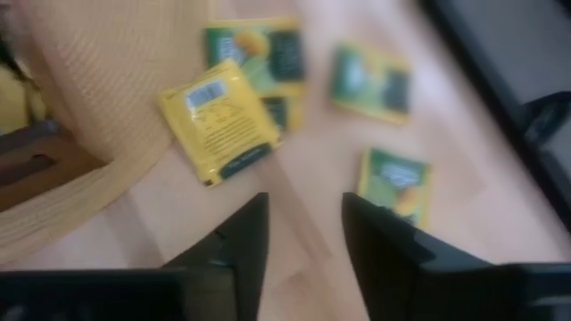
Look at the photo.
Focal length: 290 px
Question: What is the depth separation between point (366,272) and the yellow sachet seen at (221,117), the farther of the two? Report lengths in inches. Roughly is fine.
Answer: approx. 5 inches

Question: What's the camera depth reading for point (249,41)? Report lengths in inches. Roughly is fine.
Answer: approx. 9 inches

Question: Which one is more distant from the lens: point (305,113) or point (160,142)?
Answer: point (305,113)

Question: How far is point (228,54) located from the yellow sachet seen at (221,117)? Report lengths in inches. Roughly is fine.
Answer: approx. 2 inches

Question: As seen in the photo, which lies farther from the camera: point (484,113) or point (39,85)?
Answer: point (484,113)

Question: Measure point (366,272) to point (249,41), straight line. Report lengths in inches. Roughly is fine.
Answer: approx. 8 inches

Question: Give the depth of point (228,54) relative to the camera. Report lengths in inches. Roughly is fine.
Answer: approx. 9 inches

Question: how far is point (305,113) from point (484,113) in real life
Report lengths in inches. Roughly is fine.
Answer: approx. 7 inches

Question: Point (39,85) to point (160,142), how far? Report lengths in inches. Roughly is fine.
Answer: approx. 3 inches

